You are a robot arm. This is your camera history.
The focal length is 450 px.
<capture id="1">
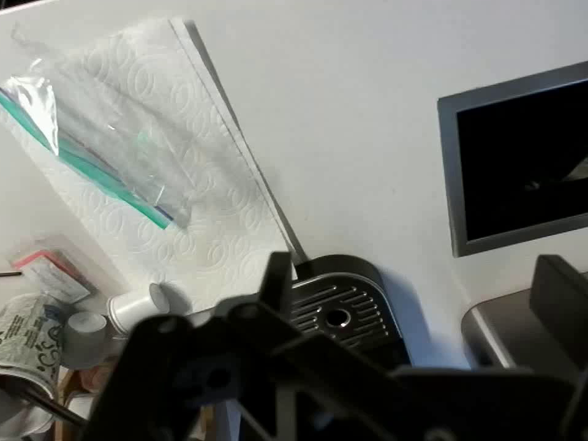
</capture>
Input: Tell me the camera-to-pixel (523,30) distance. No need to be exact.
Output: Roughly 39 cm from the viewpoint.
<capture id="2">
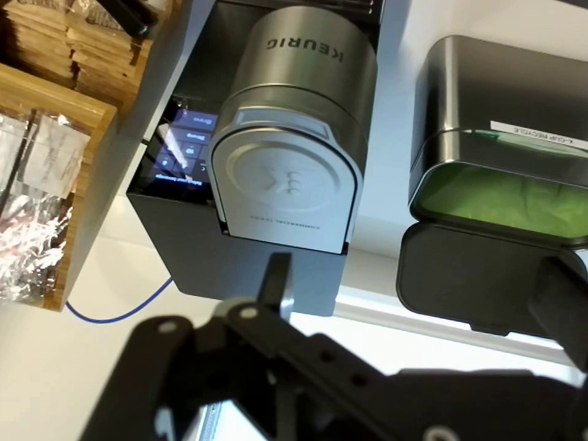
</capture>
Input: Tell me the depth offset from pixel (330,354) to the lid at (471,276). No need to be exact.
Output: About 43 cm further away.
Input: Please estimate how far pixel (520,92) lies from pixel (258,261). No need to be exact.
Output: That's roughly 37 cm.
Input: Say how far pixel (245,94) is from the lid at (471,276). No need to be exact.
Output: About 36 cm.
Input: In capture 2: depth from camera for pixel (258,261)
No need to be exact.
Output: Pixel (258,261) sits about 47 cm away.
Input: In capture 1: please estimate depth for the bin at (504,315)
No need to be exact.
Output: 51 cm from the camera.
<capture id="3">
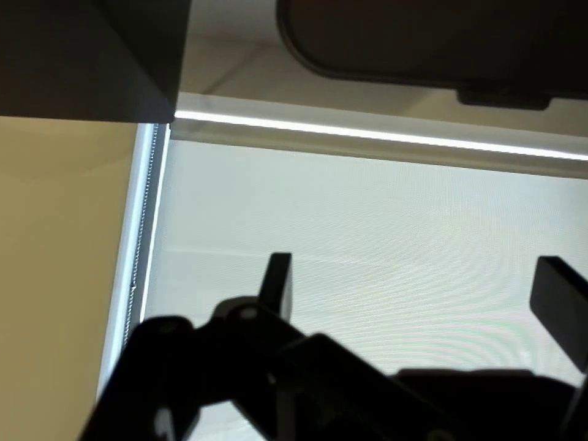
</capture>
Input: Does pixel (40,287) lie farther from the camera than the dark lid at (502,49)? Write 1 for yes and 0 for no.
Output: 1
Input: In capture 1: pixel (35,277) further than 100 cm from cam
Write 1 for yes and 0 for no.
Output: 0
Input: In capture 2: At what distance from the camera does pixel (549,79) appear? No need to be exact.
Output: Somewhere near 54 cm.
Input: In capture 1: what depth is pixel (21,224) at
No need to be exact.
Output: 47 cm from the camera.
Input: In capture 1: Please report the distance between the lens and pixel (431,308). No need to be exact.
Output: The camera is 54 cm from pixel (431,308).
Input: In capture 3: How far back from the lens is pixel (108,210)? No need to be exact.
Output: The depth is 68 cm.
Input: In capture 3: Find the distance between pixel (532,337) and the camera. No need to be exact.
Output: Approximately 75 cm.
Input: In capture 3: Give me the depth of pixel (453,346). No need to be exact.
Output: 74 cm from the camera.
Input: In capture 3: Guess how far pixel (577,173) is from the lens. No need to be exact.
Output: Around 80 cm.
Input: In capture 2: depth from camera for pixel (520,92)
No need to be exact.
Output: The depth is 52 cm.
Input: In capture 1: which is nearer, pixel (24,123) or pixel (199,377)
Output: It looks like pixel (199,377) is nearer.
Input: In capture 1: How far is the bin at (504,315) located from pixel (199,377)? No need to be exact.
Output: Looks like 48 cm.
